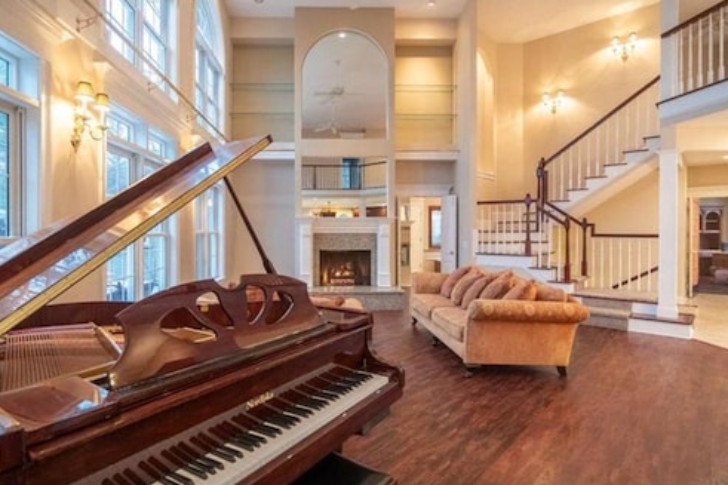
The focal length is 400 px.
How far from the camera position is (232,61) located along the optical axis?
24.4 ft

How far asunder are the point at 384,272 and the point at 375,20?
4452mm

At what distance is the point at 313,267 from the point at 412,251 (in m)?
4.80

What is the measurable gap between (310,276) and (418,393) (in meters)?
3.94

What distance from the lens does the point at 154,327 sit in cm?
110

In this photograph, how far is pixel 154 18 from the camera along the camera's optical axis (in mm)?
4205

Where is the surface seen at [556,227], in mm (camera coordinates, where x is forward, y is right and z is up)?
(7191, 3252, 262)

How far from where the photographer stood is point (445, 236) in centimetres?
788

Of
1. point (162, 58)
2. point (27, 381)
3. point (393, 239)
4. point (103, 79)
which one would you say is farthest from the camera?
point (393, 239)

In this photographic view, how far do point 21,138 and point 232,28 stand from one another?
6005 mm

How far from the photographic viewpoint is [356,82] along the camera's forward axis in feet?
24.6

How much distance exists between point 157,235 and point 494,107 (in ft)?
21.9

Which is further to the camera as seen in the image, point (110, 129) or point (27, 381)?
point (110, 129)

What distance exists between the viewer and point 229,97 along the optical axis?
7.28 m

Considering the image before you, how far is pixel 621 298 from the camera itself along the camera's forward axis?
19.1 ft

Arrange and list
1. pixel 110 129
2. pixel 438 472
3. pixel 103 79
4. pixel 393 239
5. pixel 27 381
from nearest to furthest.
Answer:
pixel 27 381, pixel 438 472, pixel 103 79, pixel 110 129, pixel 393 239

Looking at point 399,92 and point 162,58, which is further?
point 399,92

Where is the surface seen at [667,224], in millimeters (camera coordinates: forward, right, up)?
(5235, 3662, 224)

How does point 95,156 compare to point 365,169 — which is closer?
point 95,156

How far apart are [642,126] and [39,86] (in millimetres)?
7903

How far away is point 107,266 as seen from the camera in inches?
128

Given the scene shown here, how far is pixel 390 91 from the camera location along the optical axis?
7.22 metres

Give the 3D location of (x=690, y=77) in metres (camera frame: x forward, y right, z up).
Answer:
(4.90, 3.70, 1.89)
